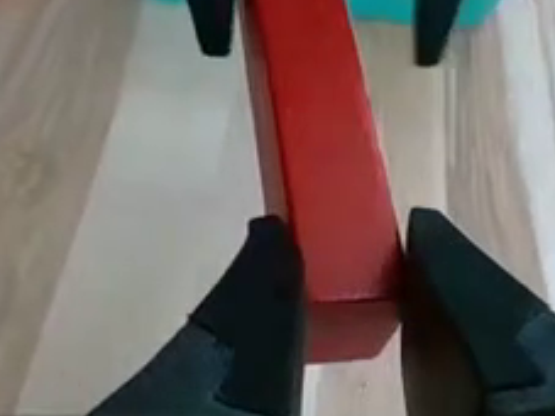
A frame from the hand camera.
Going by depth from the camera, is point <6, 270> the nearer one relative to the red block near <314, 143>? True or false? False.
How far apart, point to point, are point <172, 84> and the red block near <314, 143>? About 21 centimetres.
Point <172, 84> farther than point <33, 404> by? About 8 centimetres.
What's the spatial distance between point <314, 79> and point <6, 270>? About 17 centimetres.
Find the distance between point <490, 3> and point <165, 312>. About 21 centimetres.
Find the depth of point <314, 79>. About 12 centimetres.
